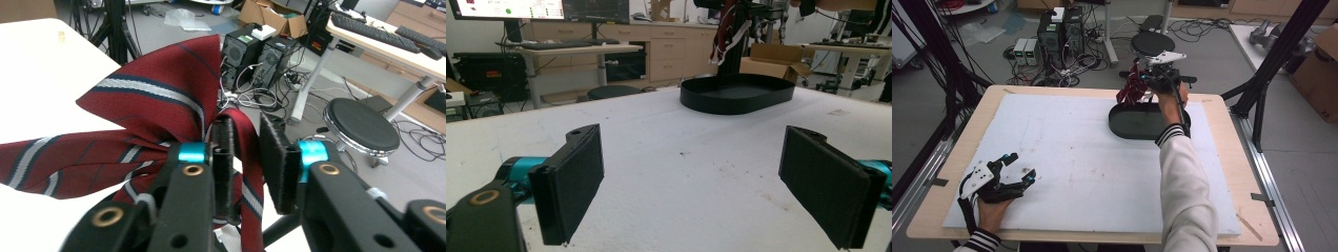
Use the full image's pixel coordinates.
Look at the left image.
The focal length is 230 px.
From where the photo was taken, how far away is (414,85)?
1381 millimetres

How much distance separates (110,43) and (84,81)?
1.043 metres

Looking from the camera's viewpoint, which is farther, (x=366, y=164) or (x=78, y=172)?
(x=366, y=164)

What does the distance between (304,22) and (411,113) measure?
4.348 ft

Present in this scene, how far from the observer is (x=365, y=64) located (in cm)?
147.0

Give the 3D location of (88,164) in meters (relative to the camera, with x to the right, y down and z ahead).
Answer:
(-0.065, 0.019, 0.111)

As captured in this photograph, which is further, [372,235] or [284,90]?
[284,90]

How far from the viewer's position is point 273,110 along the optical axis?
1.573 metres

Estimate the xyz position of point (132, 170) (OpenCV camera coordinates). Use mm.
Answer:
(-46, 23, 116)

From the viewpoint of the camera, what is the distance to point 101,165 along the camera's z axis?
4.40 inches

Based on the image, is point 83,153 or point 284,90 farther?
point 284,90

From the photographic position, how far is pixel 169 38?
196.3cm

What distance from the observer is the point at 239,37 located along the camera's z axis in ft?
4.667

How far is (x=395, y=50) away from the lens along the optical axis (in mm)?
1034

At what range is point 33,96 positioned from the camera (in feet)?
1.148

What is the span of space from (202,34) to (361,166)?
1.715m

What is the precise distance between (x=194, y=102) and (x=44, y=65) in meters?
0.436
